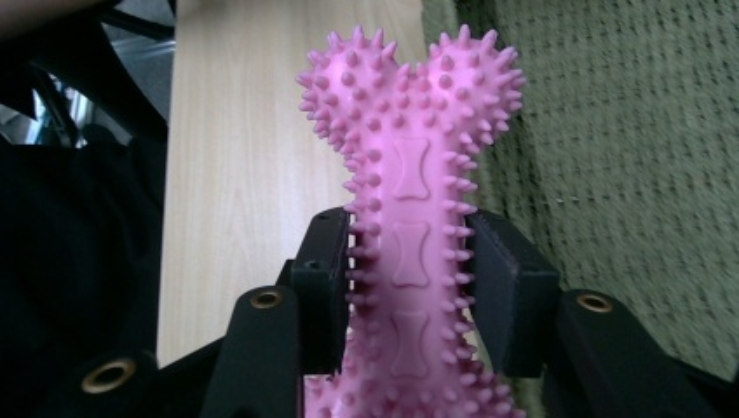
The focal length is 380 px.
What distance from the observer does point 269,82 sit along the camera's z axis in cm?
34.8

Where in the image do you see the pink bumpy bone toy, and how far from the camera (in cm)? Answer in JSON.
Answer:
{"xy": [410, 227], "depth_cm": 7.7}

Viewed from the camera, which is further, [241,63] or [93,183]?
[93,183]

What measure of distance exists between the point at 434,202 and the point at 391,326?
26 mm

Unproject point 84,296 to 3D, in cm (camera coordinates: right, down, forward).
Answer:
(-27.3, 8.5, 36.1)

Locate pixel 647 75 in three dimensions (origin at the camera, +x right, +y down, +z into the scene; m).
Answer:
(0.206, -0.098, 0.277)

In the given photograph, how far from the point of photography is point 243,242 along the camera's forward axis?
1.001 ft

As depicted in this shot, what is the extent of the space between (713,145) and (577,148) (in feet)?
0.28

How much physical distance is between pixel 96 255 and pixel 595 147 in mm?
458

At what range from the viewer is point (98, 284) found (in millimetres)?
369

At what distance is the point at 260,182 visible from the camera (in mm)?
319

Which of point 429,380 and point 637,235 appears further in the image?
point 637,235

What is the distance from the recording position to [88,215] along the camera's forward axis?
1.310ft

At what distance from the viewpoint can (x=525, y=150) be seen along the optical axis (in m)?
0.28

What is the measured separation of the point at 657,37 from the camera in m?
0.28

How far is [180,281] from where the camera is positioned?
305 mm

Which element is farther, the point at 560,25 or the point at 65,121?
the point at 65,121

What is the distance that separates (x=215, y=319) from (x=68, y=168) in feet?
1.00
